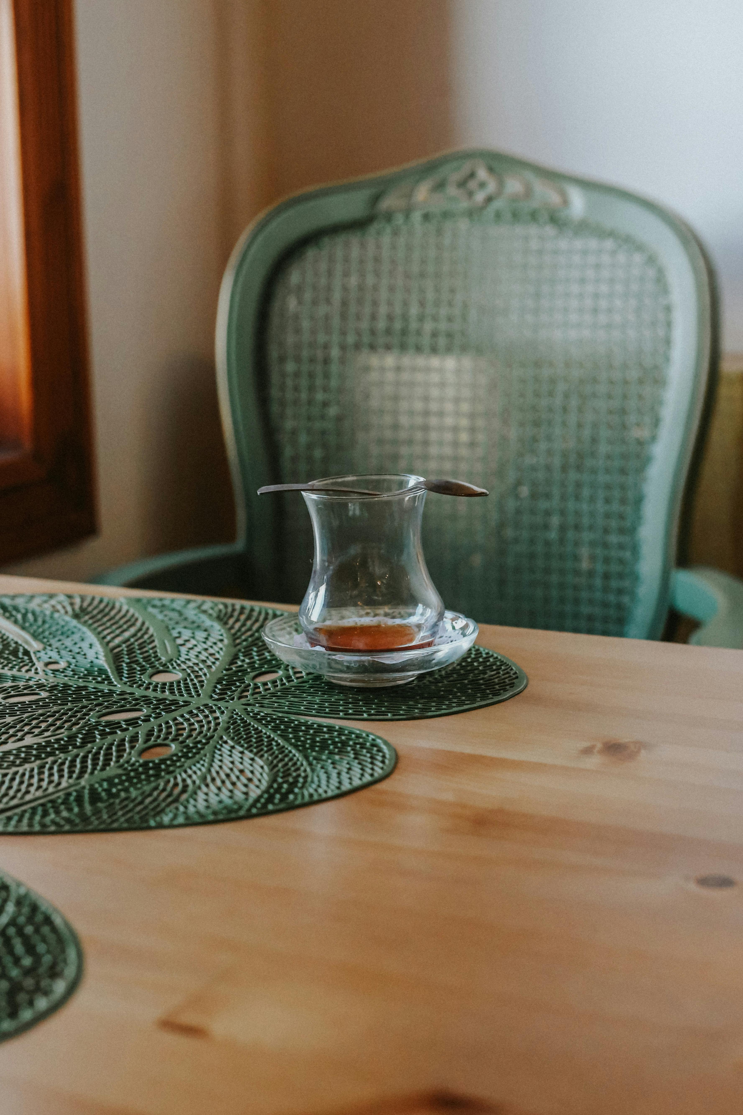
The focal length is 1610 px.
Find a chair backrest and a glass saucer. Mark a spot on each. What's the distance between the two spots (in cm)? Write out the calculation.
Chair backrest: at (475, 381), depth ~ 148.0 cm
Glass saucer: at (372, 661), depth ~ 89.0 cm
Gap across the image ~ 23.8 cm
Depth gap = 148.0 - 89.0 = 59.0 cm
Distance = sqrt(gap across the image**2 + depth gap**2) = sqrt(23.8**2 + 59.0**2) = 63.6 cm
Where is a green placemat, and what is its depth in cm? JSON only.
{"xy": [407, 698], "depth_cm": 88.9}
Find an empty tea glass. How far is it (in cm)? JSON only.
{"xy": [370, 568], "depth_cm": 92.4}
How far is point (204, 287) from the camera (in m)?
1.799
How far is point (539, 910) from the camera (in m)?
0.704
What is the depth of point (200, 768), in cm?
80.3
